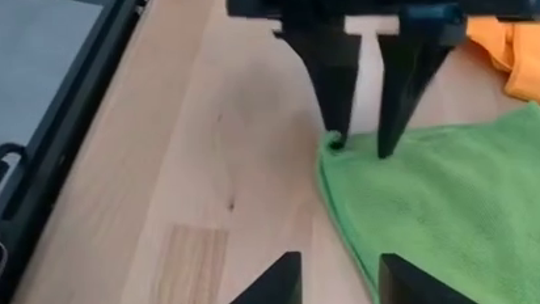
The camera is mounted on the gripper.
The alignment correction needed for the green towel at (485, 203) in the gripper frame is 101mm right and 43mm down.
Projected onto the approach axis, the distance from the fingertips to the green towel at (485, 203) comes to 162mm.
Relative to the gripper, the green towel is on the right.
